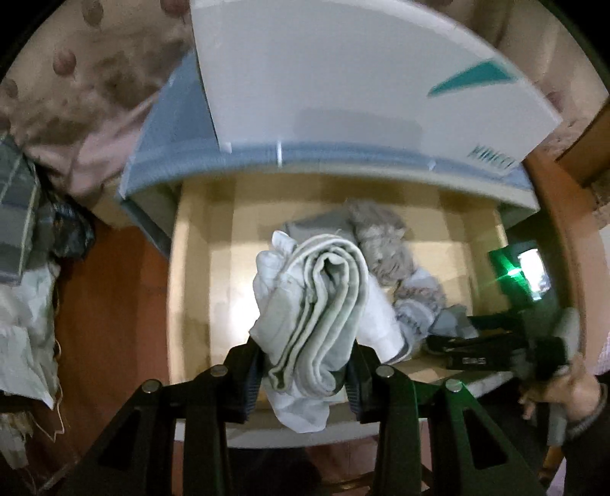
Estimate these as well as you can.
nearest pick (the open drawer at [198, 267], the orange-brown floor at [111, 305]) = open drawer
depth separation the folded pale grey-green garment at [320, 305] to the surface at [369, 145] (inches) = 2.8
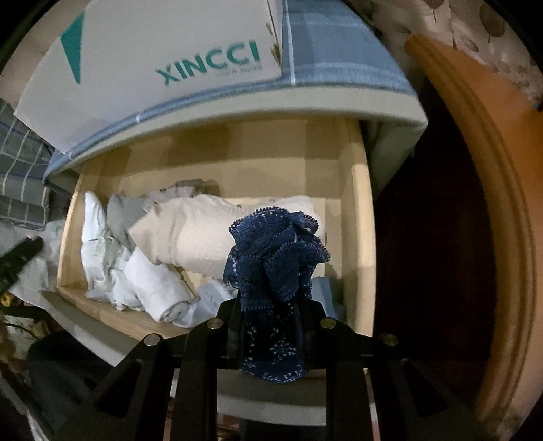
nearest pick (the white XINCCI box at [153, 68], the surface at [92, 184]) = white XINCCI box at [153, 68]
depth separation the surface at [360, 85] to the beige garment at [204, 234] (inches) = 1.8
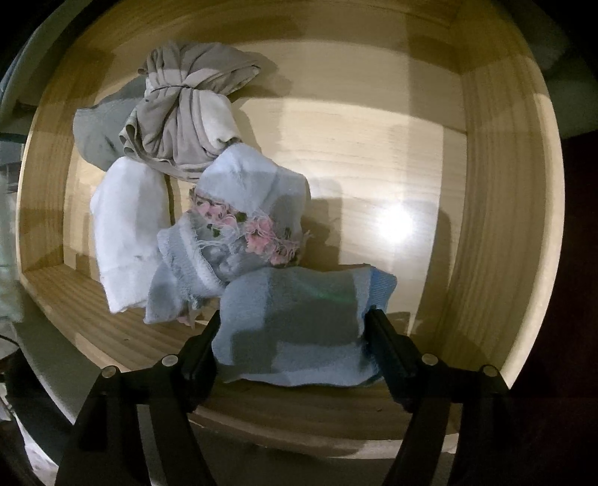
depth separation the surface at [215, 408] to the grey-beige knotted garment at [187, 112] (inches) = 0.8
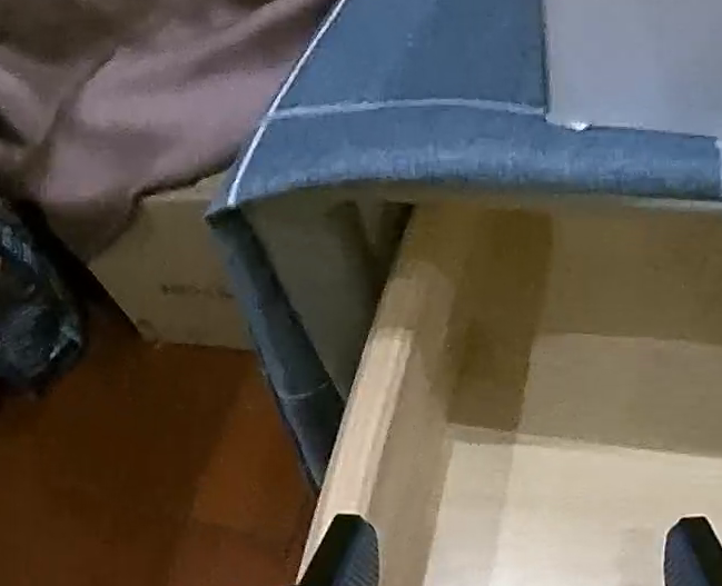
depth separation the blue checked cloth at [419, 69] to the surface at [8, 52] (inches) = 17.0
